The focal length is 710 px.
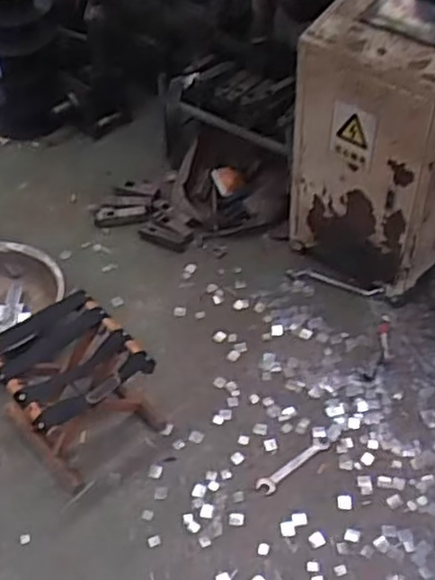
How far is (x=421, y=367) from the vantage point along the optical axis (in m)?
1.776

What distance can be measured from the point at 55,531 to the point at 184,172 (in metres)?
1.188

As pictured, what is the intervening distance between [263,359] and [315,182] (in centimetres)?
47.1

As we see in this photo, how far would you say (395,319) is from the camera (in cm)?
186.7

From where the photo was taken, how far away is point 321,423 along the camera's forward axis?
1.677m

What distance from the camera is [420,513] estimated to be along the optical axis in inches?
59.03

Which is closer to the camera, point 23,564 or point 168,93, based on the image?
point 23,564

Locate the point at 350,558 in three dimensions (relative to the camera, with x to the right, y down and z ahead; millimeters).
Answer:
(282, 566, 1444)

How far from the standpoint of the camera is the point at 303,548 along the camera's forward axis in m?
1.468

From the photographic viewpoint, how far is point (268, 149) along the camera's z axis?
2.129 metres

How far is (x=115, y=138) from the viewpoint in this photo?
8.165ft

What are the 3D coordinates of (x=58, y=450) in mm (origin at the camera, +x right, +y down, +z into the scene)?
(-377, 380, 1663)

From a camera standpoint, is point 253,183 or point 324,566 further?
point 253,183

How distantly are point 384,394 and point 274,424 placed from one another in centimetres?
28.6

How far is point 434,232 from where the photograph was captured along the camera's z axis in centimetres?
182.2

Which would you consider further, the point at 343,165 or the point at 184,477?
the point at 343,165

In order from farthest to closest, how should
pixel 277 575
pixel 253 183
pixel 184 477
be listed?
pixel 253 183 > pixel 184 477 > pixel 277 575

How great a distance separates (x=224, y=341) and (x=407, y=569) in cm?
73.2

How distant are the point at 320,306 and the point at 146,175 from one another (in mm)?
846

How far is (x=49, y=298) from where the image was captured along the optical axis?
196.7 centimetres

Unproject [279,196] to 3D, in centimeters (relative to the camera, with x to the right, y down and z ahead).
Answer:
(18.2, -27.3, 211.2)

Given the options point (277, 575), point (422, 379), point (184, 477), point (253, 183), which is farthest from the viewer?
point (253, 183)

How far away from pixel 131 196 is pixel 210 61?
485 millimetres
